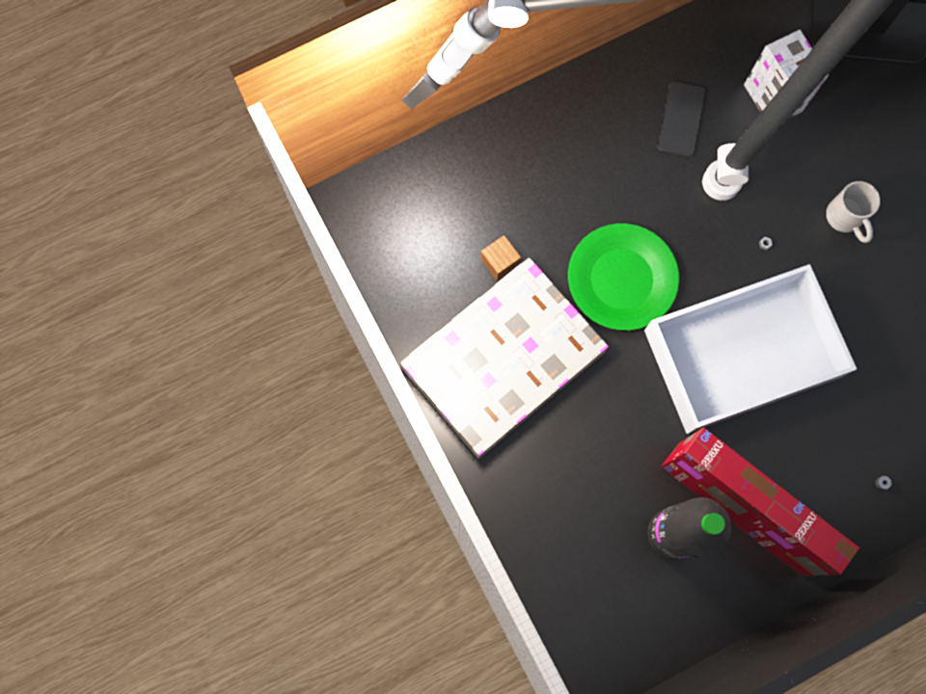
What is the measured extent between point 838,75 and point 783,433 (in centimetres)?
70.4

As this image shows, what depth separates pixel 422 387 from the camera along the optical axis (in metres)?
1.871

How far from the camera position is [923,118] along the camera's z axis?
2.039 m

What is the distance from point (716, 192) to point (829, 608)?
75.8 centimetres

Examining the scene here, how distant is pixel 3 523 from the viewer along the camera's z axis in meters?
2.659

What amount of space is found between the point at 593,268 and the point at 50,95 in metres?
1.729

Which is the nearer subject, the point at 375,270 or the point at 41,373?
the point at 375,270

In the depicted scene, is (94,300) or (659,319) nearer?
(659,319)

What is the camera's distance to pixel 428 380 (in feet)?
6.148

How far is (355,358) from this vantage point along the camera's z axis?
9.027ft

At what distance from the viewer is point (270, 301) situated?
2.783 meters

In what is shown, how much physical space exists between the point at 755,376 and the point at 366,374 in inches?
44.18

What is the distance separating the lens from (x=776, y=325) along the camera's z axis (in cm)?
194.8

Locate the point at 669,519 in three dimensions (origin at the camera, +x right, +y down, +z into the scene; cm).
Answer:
(32.4, 26.9, 168.4)

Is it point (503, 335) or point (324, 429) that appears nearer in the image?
point (503, 335)

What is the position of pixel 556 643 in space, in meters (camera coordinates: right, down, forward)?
(0.158, 0.504, 1.830)

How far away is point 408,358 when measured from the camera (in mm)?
1882
